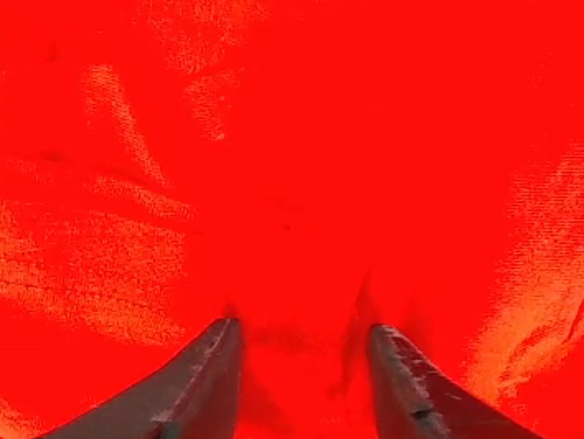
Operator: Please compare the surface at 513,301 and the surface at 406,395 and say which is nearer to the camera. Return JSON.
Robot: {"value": "surface at 406,395"}
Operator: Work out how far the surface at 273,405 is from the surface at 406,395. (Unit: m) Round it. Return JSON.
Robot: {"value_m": 0.06}
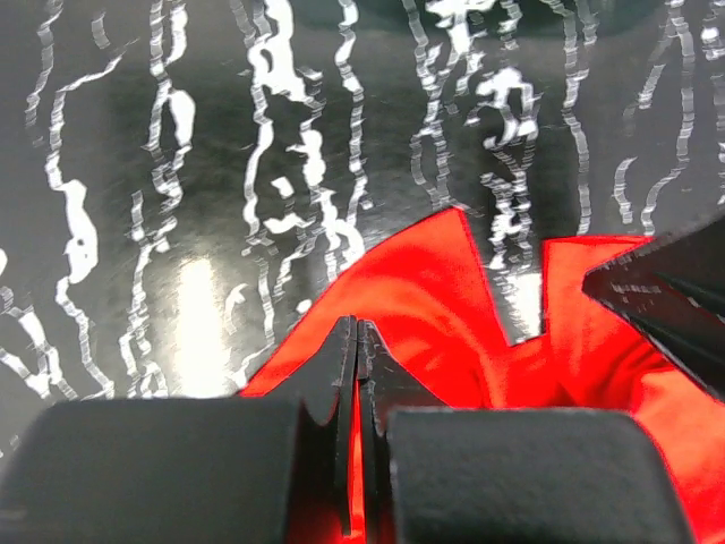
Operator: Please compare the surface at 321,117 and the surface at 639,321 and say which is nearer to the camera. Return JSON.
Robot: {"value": "surface at 639,321"}
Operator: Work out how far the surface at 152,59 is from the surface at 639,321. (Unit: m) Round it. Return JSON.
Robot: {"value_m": 0.26}
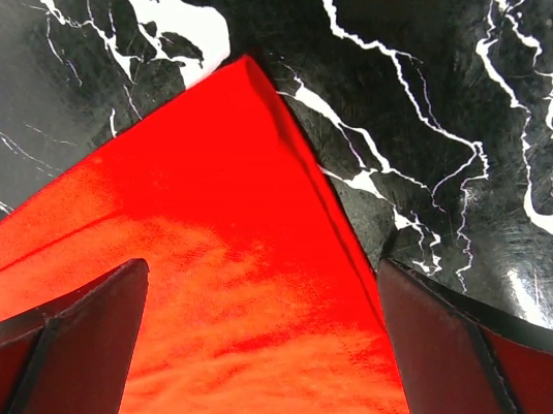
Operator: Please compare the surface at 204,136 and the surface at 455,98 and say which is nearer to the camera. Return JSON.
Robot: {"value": "surface at 455,98"}
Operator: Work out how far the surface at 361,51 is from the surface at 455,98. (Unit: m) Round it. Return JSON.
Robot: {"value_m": 0.03}
